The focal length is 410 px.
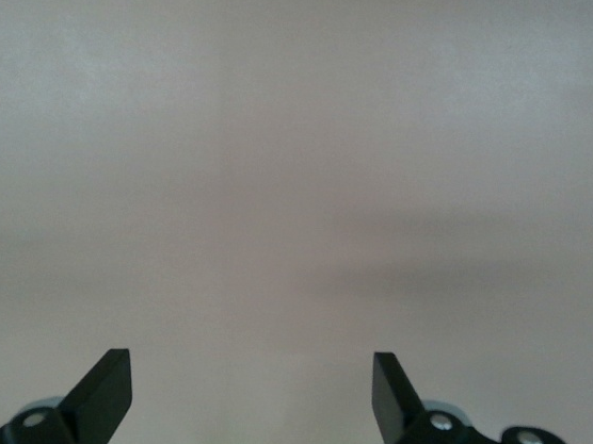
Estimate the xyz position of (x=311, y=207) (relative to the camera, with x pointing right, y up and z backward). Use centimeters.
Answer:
(2.1, 2.1, -57.6)

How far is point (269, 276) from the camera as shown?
1.950 feet

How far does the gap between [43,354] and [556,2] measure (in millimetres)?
865

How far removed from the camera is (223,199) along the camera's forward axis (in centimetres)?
56.6

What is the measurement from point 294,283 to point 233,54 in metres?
0.33

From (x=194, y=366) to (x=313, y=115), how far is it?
0.41 m

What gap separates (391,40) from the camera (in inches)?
21.01

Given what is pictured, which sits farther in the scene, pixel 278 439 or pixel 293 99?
pixel 278 439

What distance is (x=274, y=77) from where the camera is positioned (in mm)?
535

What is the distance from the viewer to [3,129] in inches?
20.78

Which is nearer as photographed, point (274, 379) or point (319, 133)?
point (319, 133)

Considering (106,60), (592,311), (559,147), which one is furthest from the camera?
(592,311)

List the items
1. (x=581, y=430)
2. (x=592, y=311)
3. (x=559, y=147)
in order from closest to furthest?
(x=559, y=147), (x=592, y=311), (x=581, y=430)

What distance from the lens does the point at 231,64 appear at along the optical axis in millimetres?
528

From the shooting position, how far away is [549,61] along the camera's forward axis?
1.809 feet

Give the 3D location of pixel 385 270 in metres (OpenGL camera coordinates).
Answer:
(0.128, -0.071, -0.603)

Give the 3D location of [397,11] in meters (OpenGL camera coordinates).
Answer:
(0.130, 0.273, -0.526)

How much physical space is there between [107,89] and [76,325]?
0.34m

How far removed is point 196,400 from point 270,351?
0.14 metres

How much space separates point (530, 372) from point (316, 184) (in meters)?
0.45

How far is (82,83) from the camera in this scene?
522 millimetres

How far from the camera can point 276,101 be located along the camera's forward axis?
542 millimetres

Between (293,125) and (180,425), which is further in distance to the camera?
(180,425)
